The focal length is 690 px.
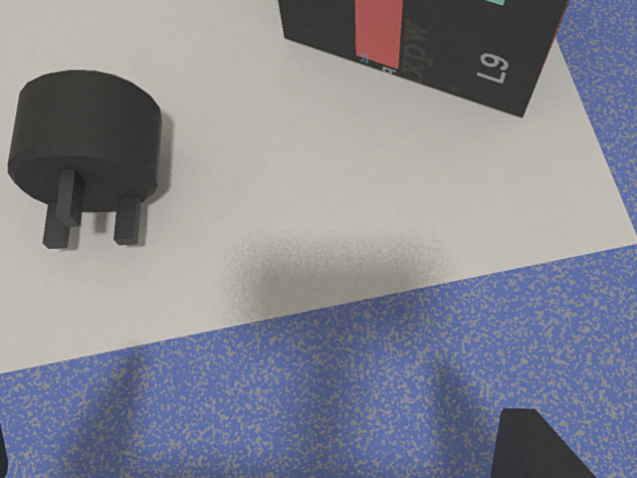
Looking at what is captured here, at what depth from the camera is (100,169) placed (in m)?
0.201

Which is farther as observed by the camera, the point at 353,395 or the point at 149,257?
the point at 149,257

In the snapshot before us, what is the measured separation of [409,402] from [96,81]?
130mm

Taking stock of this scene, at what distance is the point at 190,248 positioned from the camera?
22.2 cm

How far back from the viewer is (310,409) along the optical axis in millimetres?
200

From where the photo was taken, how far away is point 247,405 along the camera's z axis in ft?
0.661

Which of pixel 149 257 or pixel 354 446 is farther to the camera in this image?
pixel 149 257

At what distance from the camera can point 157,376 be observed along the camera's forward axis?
0.207 m

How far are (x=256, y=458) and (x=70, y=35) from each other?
17.0cm

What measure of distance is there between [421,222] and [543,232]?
0.038 meters

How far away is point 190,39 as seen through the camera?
25.5 cm

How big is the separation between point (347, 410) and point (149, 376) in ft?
0.197

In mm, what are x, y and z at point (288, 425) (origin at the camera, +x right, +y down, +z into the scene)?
(-9, 54, 199)

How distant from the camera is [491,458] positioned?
191mm

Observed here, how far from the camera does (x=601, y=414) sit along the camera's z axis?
194 mm

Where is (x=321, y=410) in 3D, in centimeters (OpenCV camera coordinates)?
(0.1, 5.0, 20.0)

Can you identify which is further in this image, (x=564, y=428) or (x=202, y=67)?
(x=202, y=67)
